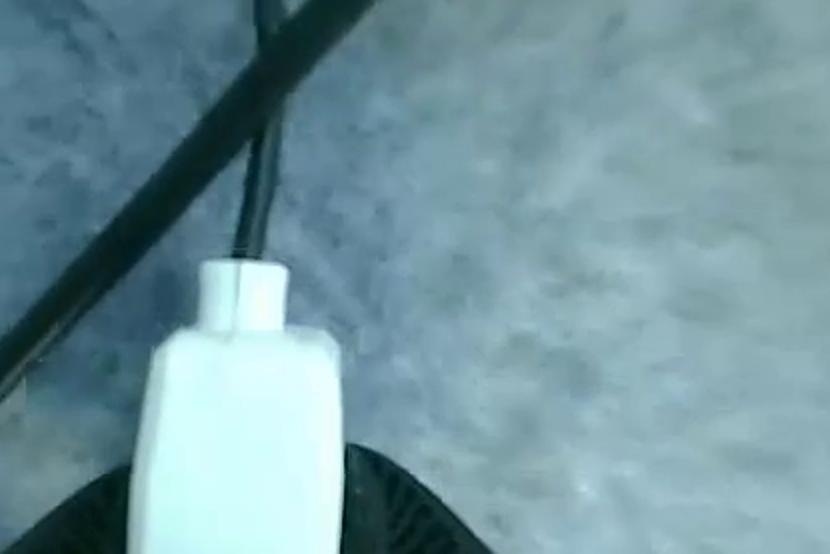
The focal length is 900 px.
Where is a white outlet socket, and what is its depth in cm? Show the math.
Pixel: (235, 405)
Edges: (127, 524), (340, 534)
Size in the image = √((340 − 127)² + (534 − 524)²) = 213 px
Physical size ≈ 2.5 cm
Depth = focal length × physical size ÷ size in the image = 900 × 2.5 ÷ 213 = 10.6 cm
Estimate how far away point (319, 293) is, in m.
0.126
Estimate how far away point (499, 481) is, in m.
0.137
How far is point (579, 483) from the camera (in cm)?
13.9
